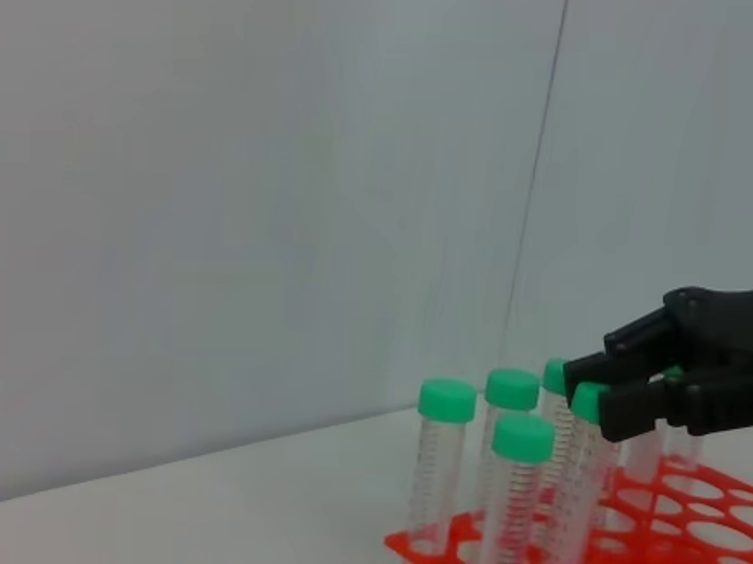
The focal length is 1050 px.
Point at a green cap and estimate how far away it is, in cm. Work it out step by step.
Location: (523, 436)
Edges: (495, 433), (553, 443)
Size in the image = √((553 − 495)² + (443 − 433)²) = 59 px
Actual size ≈ 1.9 cm
Distance from the camera = focal length × actual size / size in the image = 1050 × 1.9 / 59 = 33.8 cm
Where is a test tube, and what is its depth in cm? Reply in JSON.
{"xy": [447, 402], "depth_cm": 36.5}
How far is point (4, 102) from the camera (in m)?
0.443
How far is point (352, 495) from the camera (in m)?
0.550
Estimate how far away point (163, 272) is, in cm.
52.5
